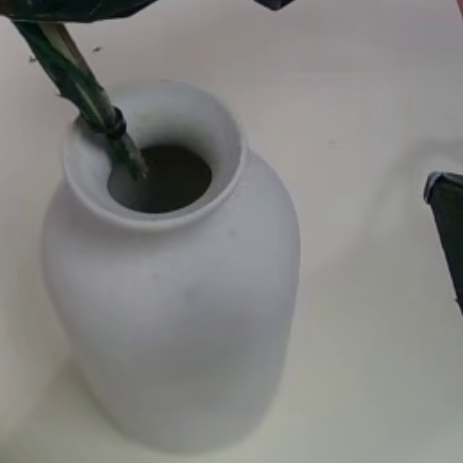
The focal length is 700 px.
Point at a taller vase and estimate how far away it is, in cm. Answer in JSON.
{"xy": [170, 268], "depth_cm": 17.6}
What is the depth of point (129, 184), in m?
0.187
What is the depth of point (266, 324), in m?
0.199
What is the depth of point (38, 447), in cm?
26.8
